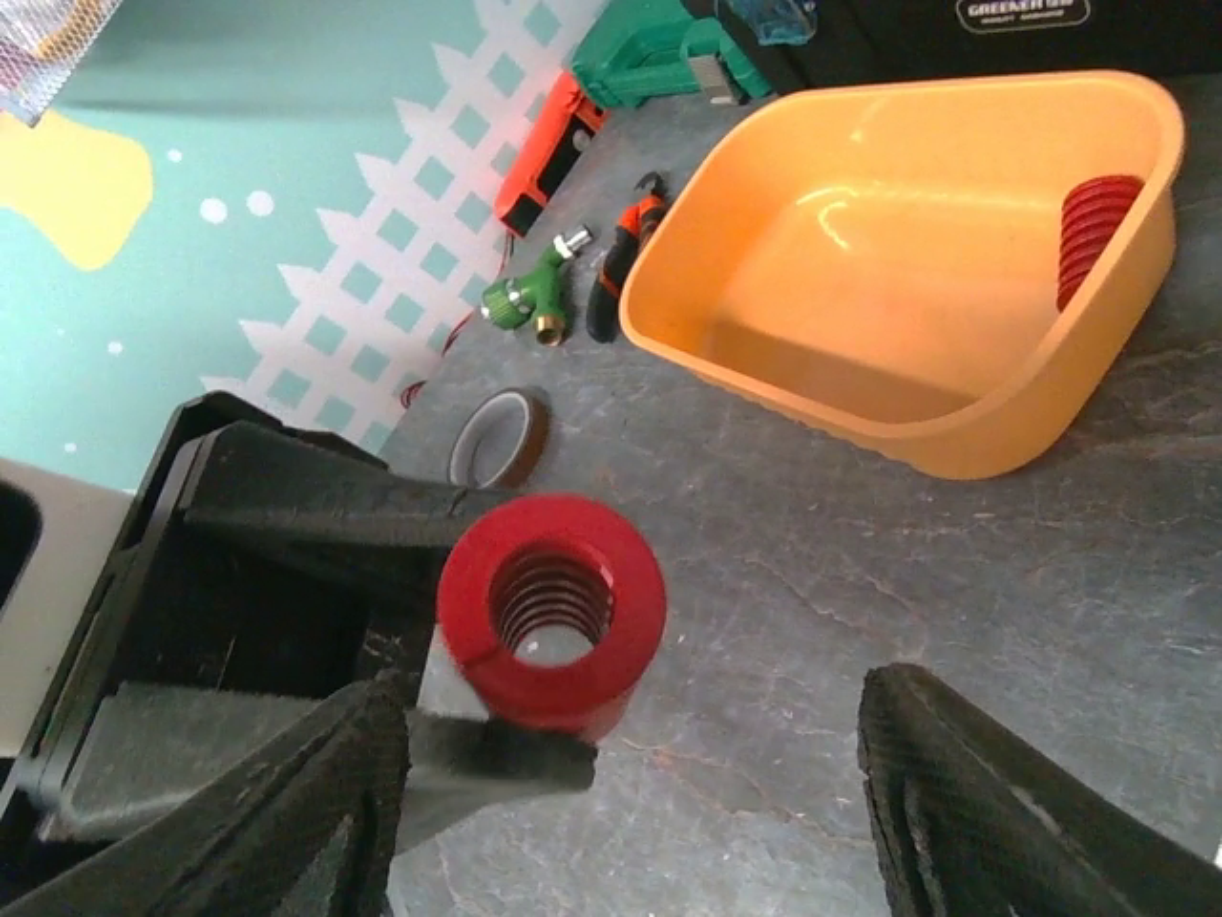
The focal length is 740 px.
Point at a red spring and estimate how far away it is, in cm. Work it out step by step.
Position in the image: (548, 558)
Endpoints: (493, 713), (604, 508)
Size in pixels = sqrt((604 - 493)^2 + (713 - 508)^2) = 233 px
Physical size: about 2.8 cm
Depth = focal length * physical size / size in pixels = 740 * 2.8 / 233 = 8.9 cm
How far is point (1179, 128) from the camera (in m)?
0.241
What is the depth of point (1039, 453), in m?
0.281
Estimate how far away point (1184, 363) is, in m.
0.268
